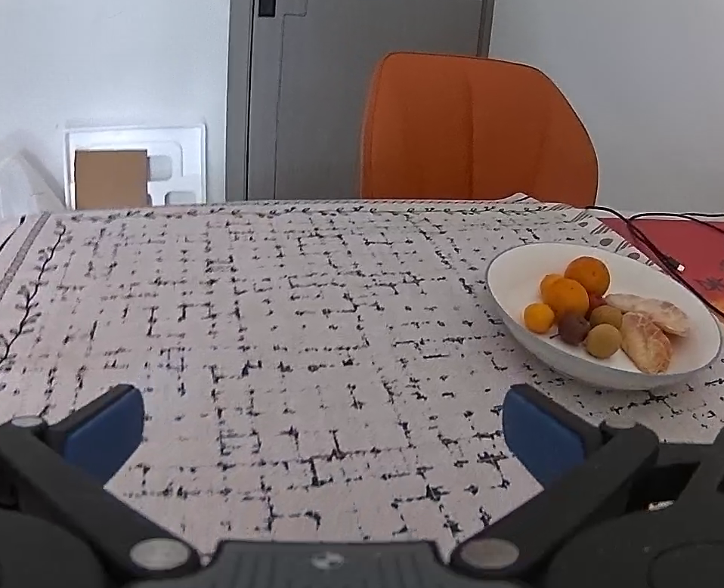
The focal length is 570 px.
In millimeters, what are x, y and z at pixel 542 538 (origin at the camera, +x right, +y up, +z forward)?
(23, -32, 65)

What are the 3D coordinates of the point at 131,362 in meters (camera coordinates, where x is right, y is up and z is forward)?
(-0.153, -0.047, 0.352)

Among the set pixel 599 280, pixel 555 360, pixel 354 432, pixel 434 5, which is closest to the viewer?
pixel 354 432

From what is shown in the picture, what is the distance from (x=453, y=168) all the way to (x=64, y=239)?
660mm

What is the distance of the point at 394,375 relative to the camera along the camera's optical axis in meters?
0.39

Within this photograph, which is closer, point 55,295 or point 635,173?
point 55,295

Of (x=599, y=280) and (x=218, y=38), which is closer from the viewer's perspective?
(x=599, y=280)

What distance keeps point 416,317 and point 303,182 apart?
149.8 cm

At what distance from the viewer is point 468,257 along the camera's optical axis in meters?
0.55

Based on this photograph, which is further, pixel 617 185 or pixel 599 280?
pixel 617 185

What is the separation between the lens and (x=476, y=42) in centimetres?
180.4

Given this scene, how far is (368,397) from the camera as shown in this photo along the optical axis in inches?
14.24

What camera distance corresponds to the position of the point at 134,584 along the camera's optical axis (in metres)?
0.05

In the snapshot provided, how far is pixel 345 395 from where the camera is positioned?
36.1 centimetres

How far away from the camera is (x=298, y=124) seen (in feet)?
5.82

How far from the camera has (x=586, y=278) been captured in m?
0.47

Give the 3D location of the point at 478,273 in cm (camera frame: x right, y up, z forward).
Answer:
(10.9, 1.8, 52.2)

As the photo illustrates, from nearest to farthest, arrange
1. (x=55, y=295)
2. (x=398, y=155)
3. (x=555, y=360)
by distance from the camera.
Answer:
(x=555, y=360) < (x=55, y=295) < (x=398, y=155)

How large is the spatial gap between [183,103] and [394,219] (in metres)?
1.30

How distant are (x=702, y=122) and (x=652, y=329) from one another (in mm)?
853

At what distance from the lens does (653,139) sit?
1.16 m

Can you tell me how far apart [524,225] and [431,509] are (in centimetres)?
43.3

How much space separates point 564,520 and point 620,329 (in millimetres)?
413
